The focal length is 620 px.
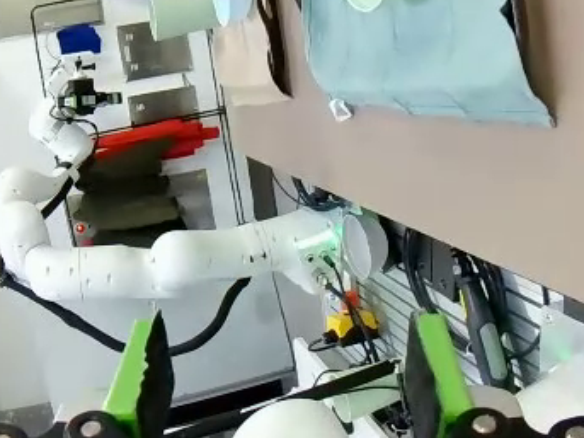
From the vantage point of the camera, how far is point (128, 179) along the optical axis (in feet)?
14.959

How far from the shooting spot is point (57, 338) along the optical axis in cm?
490.9

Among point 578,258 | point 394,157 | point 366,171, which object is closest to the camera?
point 578,258

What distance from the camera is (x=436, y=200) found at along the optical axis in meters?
0.607

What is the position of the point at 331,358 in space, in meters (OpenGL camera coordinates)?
(0.089, -0.316, -1.373)

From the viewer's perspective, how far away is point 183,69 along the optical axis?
14.770ft

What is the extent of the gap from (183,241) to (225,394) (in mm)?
4217

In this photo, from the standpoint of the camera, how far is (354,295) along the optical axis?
124.7cm

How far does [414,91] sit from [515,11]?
0.542ft

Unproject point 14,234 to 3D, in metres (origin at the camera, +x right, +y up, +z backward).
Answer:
(-0.573, -0.039, -1.194)

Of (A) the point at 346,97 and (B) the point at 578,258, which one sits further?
(A) the point at 346,97

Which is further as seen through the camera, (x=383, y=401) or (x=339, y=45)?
(x=383, y=401)

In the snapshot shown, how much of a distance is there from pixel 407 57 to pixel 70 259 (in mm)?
874

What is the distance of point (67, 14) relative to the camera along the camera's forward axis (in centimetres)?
415.5

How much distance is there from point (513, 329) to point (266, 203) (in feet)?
13.754

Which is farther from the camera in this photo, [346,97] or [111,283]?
[111,283]

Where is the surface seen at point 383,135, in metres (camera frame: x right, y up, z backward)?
(0.104, 0.093, -0.685)

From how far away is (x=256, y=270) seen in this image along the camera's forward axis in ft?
4.142

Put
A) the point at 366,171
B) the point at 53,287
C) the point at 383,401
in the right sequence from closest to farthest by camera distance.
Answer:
the point at 366,171 → the point at 383,401 → the point at 53,287

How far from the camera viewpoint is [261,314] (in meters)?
4.998

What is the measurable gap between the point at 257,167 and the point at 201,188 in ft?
1.558

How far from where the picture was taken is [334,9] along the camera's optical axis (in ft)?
2.313

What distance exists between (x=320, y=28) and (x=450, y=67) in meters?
0.288
